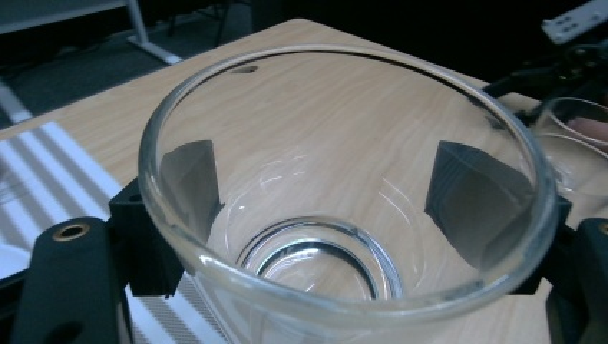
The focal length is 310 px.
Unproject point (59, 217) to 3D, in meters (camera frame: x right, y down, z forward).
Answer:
(-0.221, 0.041, 0.279)

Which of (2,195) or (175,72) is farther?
(175,72)

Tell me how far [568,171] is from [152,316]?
400mm

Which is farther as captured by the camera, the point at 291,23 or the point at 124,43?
the point at 124,43

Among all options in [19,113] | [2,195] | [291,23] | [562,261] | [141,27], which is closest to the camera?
[562,261]

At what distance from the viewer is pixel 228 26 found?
205.3 centimetres

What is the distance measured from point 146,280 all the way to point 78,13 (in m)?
2.022

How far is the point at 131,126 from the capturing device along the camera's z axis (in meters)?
0.371

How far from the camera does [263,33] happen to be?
0.576 meters

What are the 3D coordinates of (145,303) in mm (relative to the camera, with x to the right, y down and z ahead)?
(-117, 96, 228)

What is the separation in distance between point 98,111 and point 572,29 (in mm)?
563

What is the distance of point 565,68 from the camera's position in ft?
1.197

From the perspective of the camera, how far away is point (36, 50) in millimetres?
1761

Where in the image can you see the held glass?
[344, 208]

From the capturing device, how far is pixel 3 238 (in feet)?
0.857

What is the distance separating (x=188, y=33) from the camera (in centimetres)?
202.6

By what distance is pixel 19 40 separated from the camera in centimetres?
169.5

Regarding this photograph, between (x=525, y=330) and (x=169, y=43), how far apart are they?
7.100 feet
